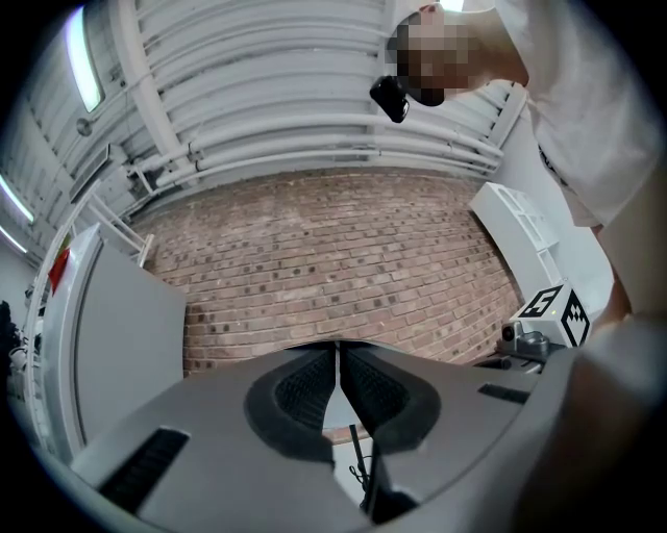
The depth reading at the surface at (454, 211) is 1.108 meters.
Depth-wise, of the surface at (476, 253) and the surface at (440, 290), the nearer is the surface at (440, 290).
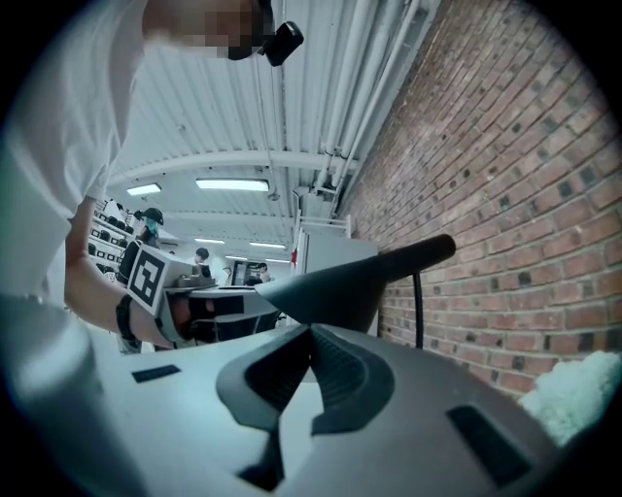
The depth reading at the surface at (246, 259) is 4.139 meters.
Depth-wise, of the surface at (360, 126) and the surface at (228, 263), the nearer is the surface at (360, 126).
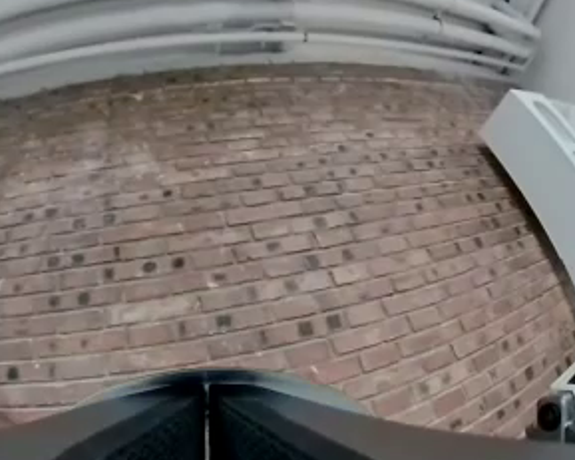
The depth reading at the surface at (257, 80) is 1.283 meters.
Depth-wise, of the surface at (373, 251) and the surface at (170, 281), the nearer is the surface at (170, 281).
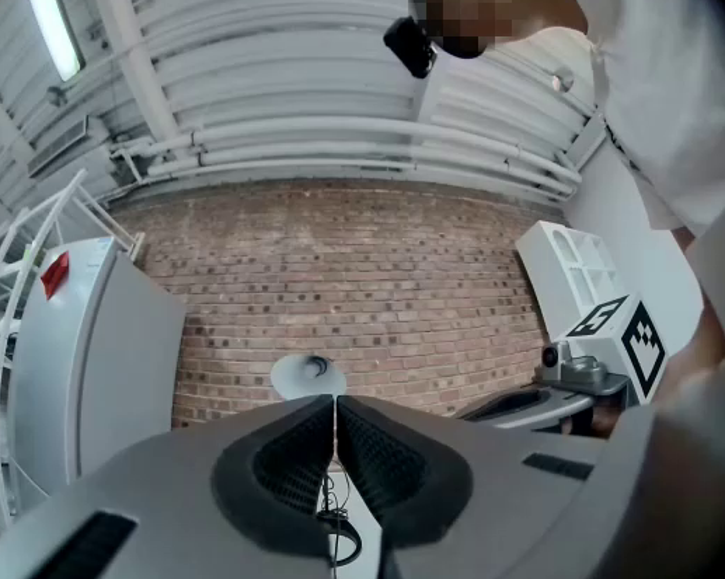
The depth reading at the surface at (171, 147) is 0.888 meters.
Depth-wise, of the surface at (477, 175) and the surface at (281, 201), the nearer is the surface at (281, 201).
